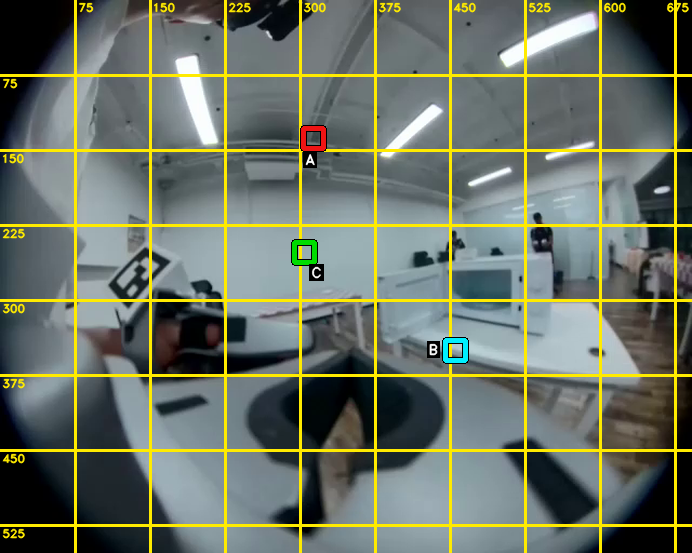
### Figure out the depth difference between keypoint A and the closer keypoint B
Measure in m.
2.16

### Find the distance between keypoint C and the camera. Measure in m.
3.11

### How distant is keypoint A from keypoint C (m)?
2.26

